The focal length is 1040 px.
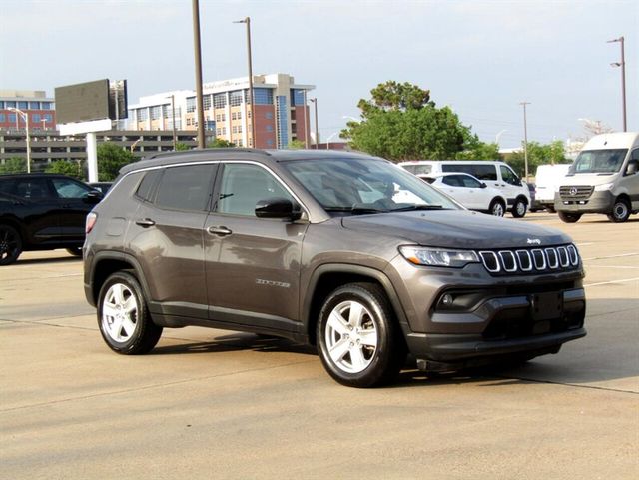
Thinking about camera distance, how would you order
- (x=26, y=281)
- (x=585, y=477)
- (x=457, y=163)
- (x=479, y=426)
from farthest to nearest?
(x=457, y=163)
(x=26, y=281)
(x=479, y=426)
(x=585, y=477)

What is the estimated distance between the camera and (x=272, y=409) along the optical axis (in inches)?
255

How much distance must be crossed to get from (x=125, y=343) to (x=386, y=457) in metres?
3.97

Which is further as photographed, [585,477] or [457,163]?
[457,163]

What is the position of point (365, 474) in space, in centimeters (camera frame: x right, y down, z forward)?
(22, 111, 495)

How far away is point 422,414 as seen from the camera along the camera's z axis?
20.3 ft

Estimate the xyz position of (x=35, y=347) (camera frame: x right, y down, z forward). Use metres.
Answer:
(-2.56, 0.97, 9.39)

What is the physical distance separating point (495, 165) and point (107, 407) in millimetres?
32935

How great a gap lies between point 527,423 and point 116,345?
4083mm

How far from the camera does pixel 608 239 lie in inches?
873

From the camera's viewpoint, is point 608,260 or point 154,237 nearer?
point 154,237

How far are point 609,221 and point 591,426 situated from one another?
27.3 m

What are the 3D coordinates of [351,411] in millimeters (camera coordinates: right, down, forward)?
(197, 1039, 6320)

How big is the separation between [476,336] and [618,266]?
953 cm

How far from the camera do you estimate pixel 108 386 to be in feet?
24.4

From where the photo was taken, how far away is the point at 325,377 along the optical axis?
7469mm

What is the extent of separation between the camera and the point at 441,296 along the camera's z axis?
658 cm

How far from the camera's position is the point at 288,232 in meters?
7.40

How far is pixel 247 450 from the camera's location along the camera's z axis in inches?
216

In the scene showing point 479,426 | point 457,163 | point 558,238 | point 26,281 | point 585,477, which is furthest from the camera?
point 457,163

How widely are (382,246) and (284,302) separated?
974 millimetres

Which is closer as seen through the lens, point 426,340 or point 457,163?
point 426,340

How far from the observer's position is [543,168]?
3831 cm
